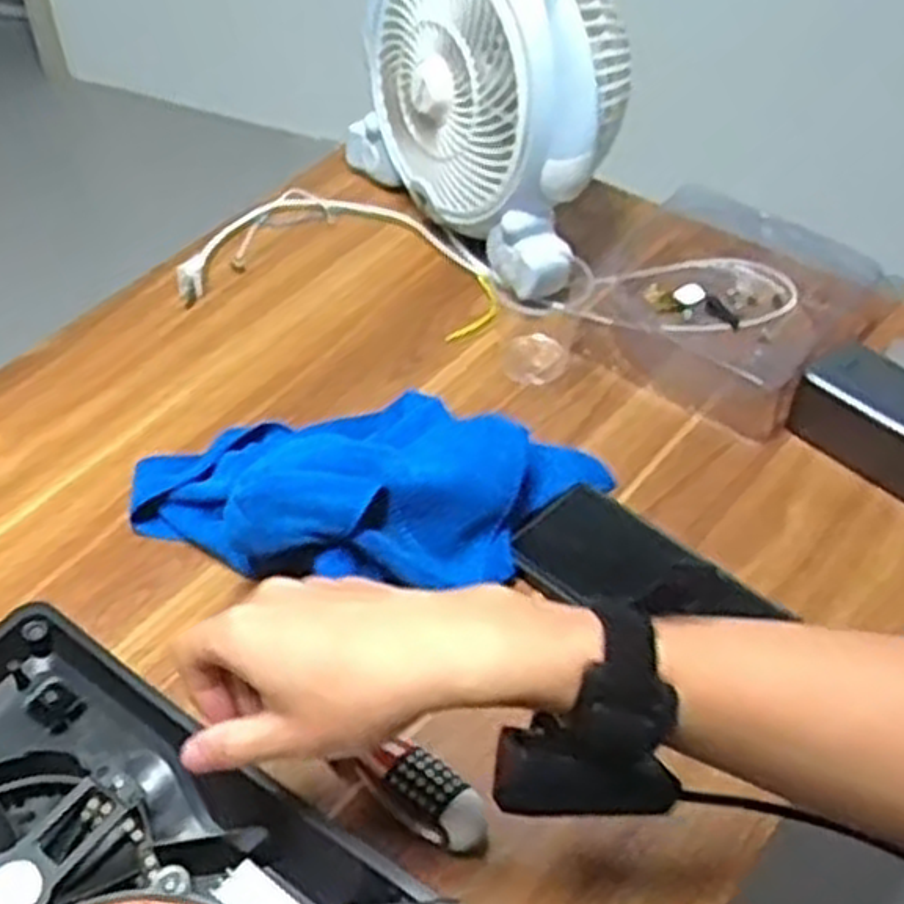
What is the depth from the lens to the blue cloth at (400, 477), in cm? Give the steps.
Opposite edges: (137, 462), (611, 489)
Actual span parallel to the image plane: about 28.5 cm
Apparent span = sqrt((611 - 137)^2 + (489 - 462)^2) = 475 px
Focal length: about 1090 px
Depth = focal length * actual span / apparent span = 1090 * 28.5 / 475 = 65.4 cm
